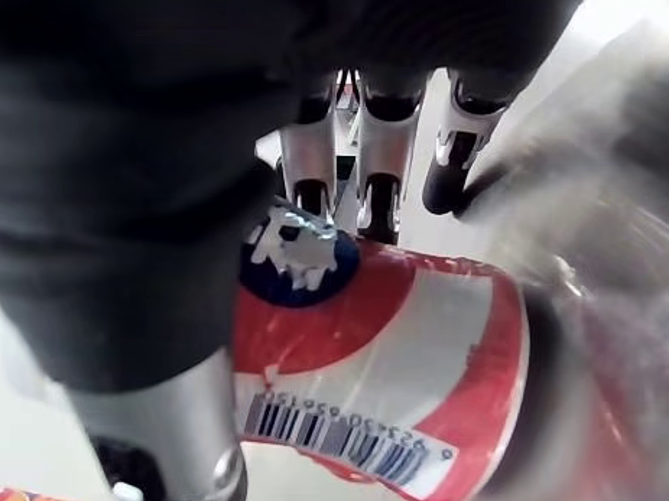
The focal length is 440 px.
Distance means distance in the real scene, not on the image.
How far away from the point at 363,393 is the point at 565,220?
10.1 cm

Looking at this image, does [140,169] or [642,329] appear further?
[642,329]

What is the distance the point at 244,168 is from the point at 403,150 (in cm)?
10.2

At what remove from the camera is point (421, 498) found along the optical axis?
0.356 feet

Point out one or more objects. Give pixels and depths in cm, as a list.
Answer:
- gum tub (395, 366): 10.0 cm

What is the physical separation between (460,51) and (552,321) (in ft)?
0.336

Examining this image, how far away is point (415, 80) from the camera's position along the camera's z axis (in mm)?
123

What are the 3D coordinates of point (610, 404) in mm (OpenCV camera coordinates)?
(74, 42, 120)

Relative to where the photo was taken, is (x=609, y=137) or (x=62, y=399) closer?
(x=62, y=399)

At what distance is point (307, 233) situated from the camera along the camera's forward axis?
0.106 metres

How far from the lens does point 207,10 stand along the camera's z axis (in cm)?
4.6

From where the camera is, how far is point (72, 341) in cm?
5.9

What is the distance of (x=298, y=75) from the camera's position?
0.065 meters

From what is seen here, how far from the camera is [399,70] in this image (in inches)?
4.50

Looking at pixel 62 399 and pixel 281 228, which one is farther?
pixel 281 228

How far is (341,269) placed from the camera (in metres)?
0.105

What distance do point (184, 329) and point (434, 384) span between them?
62 mm

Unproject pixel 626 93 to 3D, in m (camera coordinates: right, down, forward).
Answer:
(0.093, -0.050, 0.149)
